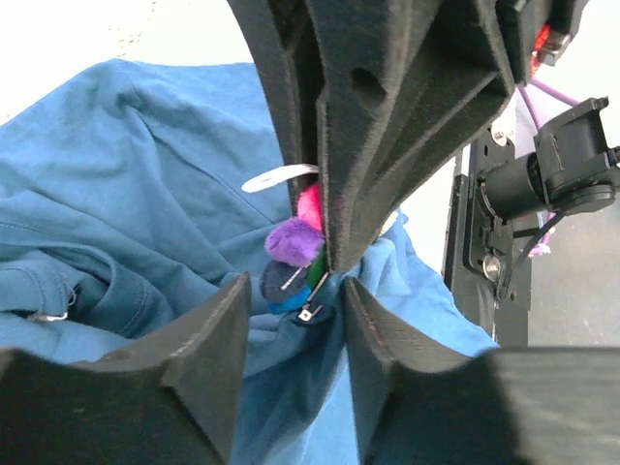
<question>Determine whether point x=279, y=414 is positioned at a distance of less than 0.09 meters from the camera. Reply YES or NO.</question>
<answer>NO</answer>
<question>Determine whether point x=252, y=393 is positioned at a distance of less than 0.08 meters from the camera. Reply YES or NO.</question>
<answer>NO</answer>
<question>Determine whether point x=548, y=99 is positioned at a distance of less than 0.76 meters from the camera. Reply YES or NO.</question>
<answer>YES</answer>
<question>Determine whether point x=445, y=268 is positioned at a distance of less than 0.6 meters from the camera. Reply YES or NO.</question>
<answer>YES</answer>
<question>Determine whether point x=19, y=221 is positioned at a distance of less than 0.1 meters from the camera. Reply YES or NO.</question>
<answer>NO</answer>
